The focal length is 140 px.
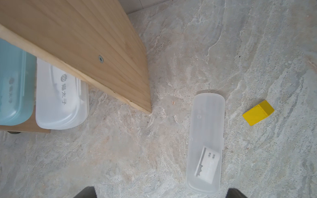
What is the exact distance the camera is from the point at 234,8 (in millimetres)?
392

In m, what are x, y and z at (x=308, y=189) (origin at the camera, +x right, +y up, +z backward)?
(0.293, -0.163, -0.249)

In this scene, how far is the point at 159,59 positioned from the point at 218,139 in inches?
10.47

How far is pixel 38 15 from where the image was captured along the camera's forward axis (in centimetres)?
13.2

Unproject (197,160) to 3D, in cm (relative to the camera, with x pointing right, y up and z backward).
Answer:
(8.9, -13.4, -30.4)

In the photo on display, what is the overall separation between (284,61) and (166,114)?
29.5cm

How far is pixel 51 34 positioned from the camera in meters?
0.140

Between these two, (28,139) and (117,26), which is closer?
(117,26)

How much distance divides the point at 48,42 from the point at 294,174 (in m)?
0.441

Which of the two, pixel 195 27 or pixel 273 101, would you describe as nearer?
pixel 273 101

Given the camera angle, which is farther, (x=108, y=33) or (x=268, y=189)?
(x=268, y=189)

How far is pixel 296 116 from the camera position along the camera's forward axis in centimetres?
28.7

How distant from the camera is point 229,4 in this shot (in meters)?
0.399

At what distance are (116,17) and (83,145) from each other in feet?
1.178

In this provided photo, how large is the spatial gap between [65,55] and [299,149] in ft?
1.405

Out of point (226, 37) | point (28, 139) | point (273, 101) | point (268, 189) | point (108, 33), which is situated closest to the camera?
point (108, 33)

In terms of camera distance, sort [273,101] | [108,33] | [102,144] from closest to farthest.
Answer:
[108,33] < [273,101] < [102,144]

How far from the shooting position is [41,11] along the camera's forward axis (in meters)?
0.136

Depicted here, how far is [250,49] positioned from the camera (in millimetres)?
352

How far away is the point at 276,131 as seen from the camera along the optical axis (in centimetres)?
29.0

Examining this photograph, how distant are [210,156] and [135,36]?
32.6 centimetres

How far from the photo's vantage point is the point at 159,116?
37.8 centimetres

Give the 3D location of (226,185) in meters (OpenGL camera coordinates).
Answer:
(0.153, -0.182, -0.291)
